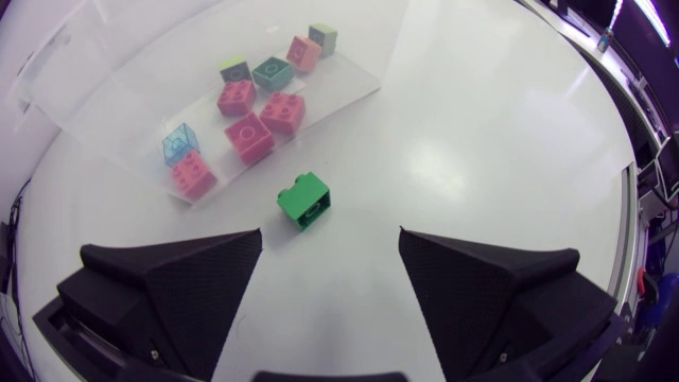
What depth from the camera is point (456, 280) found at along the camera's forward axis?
6.0 centimetres

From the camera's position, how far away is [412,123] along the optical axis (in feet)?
0.720

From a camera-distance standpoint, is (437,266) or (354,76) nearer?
(437,266)

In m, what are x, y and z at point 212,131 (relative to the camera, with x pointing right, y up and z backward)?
(-0.075, 0.027, -0.139)

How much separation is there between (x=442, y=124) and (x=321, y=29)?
153 millimetres

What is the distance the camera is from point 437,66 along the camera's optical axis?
0.860 feet

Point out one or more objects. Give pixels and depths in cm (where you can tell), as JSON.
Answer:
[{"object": "dark green brick", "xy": [305, 200], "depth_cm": 15.5}, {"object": "teal brick", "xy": [273, 72], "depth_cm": 13.6}, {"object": "orange brick", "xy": [303, 52], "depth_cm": 13.8}, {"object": "see-through light blue brick", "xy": [178, 142]}]

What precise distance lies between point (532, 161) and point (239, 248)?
282 mm

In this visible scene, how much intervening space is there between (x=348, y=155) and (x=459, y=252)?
0.497 ft

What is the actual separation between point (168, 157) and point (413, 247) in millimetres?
147

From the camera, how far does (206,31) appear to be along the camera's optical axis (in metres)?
0.082

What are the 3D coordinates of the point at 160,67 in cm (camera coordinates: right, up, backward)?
(-7.5, 4.7, -8.0)

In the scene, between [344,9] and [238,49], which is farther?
[344,9]

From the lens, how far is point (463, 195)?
0.602 feet

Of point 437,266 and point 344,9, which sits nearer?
point 437,266

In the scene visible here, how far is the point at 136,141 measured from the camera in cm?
9.9

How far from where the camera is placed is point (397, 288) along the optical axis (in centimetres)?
15.4

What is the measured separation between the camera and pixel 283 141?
20.7 centimetres
